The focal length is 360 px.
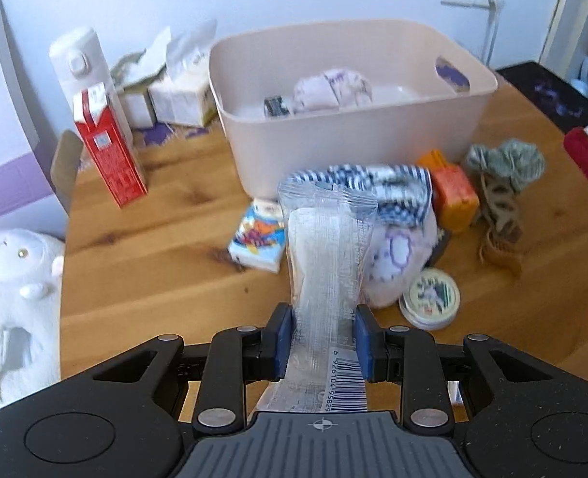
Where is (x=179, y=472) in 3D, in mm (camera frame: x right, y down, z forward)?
(-20, 38, 47)

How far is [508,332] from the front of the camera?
0.277m

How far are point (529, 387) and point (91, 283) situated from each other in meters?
0.376

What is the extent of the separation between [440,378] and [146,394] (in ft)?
0.214

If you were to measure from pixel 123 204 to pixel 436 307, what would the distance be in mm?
354

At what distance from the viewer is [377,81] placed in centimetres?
46.5

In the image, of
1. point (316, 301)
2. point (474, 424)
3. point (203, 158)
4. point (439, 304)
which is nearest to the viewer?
point (474, 424)

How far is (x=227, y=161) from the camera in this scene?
43.9cm

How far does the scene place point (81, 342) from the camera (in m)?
0.292

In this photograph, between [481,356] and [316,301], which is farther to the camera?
[316,301]

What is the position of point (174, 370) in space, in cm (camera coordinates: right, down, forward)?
(-3.2, 3.5, 8.8)

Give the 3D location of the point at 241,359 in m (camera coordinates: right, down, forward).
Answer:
(-0.014, 0.030, 0.086)

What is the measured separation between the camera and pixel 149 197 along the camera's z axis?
400 mm

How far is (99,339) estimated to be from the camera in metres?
0.295

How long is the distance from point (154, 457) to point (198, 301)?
0.936 feet

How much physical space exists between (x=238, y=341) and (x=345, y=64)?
0.442 meters

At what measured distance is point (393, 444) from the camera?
0.175 ft

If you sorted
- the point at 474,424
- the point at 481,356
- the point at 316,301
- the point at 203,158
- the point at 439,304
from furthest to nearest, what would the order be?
the point at 203,158 → the point at 439,304 → the point at 316,301 → the point at 481,356 → the point at 474,424

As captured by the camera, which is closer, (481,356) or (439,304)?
(481,356)

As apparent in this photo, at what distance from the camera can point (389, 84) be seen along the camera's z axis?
465 millimetres

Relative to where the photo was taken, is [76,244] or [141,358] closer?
[141,358]

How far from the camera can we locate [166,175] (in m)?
0.421

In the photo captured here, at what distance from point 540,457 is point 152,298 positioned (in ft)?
1.103
